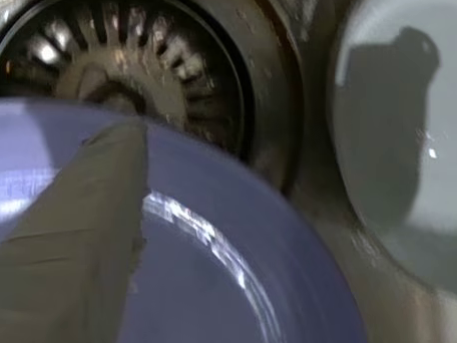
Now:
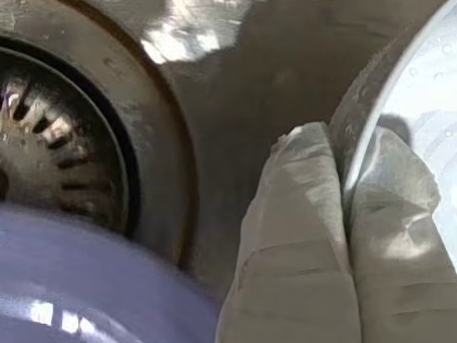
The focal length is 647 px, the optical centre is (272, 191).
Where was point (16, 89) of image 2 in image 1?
[160, 30]
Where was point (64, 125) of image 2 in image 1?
[196, 65]
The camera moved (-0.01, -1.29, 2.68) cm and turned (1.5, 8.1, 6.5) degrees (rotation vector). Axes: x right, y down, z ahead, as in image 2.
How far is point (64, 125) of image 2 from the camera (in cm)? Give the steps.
In image 1: (196, 65)
Lens distortion: small
Corrected for the turn = (196, 65) rotated by (-1.5, -8.1, -6.5) degrees = (88, 94)
Shift in y = 94 - 125 = -31 px
Pixels from centre = 94 - 191 = -97 px
Depth = (focal length · move down - pixels from centre · move ahead) / shift = (647 · (-1.29) - (-97) · 2.68) / (-31) = (-834.63 - (-259.96)) / (-31) = -574.67 / (-31) = 18.5 cm
